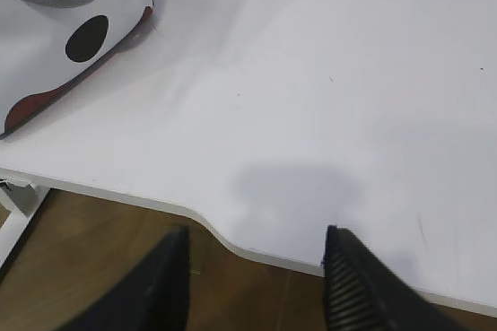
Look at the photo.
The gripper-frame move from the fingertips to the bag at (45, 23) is 16.4 cm left, 3.0 cm up and 27.9 cm forward.
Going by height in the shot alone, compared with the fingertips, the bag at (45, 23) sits higher.
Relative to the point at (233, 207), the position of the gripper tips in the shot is lower.
